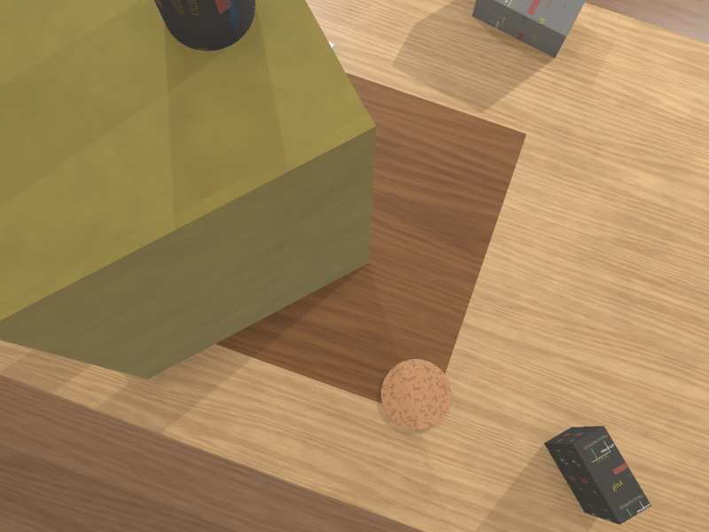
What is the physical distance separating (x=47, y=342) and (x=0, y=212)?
154 mm

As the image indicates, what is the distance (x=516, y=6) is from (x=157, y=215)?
0.714 m

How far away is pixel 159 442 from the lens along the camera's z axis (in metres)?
2.120

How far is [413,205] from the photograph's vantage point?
133.8 cm

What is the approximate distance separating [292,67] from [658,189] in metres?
0.729

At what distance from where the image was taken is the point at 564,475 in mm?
1270

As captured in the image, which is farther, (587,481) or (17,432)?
(17,432)

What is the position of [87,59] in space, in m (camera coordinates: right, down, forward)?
(-0.188, -0.145, 0.751)

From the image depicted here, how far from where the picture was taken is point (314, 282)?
1.252 m

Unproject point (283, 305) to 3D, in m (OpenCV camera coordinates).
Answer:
(-0.087, 0.048, 1.298)

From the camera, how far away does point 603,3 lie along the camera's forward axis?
2260 mm

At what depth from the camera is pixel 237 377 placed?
4.282 feet

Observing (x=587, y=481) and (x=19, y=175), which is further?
(x=587, y=481)

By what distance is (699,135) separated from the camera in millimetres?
1350

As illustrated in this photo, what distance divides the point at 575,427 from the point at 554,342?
0.111 metres

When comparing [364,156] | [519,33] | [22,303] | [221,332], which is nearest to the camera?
[22,303]

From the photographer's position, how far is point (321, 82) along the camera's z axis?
2.452 ft

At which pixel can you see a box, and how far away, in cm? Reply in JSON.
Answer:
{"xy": [597, 473], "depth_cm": 111.1}
